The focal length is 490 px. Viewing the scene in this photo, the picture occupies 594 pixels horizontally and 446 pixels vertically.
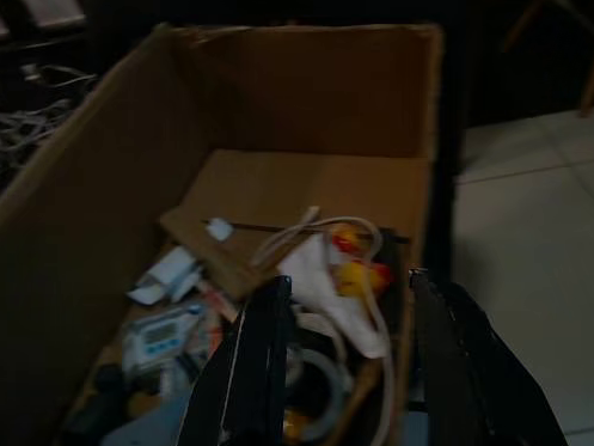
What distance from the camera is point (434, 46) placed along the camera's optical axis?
1.464ft

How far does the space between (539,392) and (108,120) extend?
18.12 inches

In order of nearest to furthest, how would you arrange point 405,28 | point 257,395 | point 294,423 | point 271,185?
point 257,395 < point 294,423 < point 405,28 < point 271,185

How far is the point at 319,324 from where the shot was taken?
0.388m

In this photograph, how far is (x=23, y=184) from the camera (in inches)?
14.80

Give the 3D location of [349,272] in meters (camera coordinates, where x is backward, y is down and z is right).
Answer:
(-0.421, 0.043, 0.046)

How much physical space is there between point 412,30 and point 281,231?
0.248 meters

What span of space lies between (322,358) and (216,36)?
360mm

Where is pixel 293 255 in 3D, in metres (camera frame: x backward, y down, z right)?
(-0.439, 0.029, -0.003)

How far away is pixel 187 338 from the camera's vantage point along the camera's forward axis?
44.1cm

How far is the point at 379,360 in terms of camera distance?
0.353 meters

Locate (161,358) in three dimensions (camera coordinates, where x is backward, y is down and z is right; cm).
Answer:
(-42.9, 11.9, -11.8)

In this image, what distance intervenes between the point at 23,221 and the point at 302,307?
0.749 feet

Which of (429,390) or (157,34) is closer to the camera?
(429,390)

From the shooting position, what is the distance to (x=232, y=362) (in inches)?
3.08

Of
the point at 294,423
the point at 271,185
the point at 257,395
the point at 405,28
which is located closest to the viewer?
the point at 257,395

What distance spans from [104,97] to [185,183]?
0.547 ft

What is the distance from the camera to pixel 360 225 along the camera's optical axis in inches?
20.49

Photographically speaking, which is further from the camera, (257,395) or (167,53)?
(167,53)

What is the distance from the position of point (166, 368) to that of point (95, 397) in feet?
0.220

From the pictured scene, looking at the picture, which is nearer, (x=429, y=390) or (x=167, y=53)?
(x=429, y=390)

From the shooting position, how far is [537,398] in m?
0.071

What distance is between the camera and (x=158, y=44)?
531 mm
